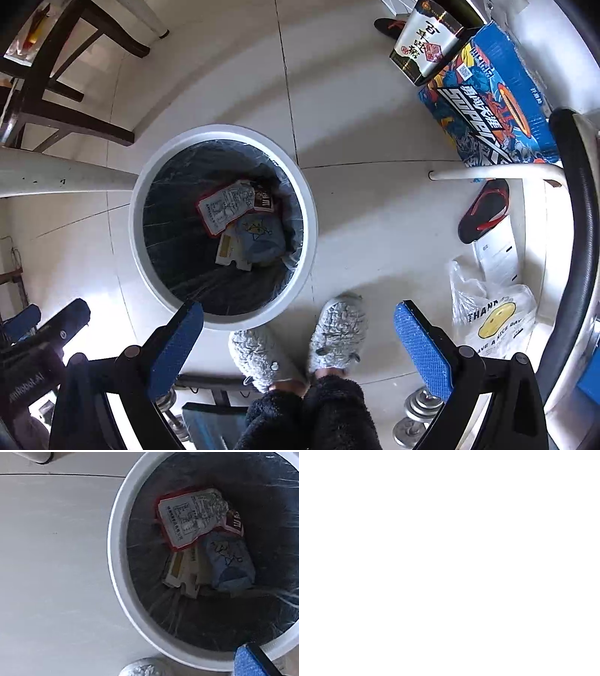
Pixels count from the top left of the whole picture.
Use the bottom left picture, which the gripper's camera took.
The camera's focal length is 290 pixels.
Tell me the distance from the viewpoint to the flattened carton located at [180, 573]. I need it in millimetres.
roughly 417 mm

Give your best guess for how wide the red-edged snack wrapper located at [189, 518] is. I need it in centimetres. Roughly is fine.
roughly 7 cm

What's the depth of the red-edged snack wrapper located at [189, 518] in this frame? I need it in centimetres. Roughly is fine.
roughly 41 cm

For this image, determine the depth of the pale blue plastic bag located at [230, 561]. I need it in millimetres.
roughly 388 mm

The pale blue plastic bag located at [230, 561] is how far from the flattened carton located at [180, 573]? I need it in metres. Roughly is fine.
roughly 0.08 m

